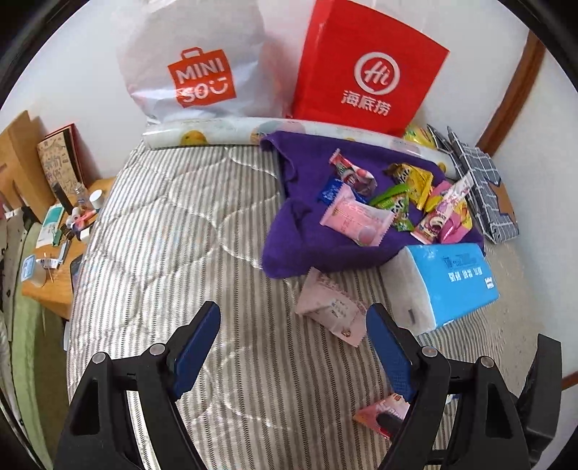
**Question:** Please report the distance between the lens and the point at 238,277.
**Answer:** The camera is separated from the point at 238,277 by 20.8 cm.

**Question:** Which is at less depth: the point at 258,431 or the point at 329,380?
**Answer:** In the depth comparison of the point at 258,431 and the point at 329,380, the closer one is the point at 258,431.

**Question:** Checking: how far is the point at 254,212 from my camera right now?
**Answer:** By my estimate, the point at 254,212 is 25.4 cm from the camera.

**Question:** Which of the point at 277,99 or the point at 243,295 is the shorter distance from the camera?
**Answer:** Between the point at 277,99 and the point at 243,295, the one more in the foreground is the point at 243,295.

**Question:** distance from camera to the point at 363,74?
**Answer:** Relative to the camera, the point at 363,74 sits at a depth of 27.8 cm.

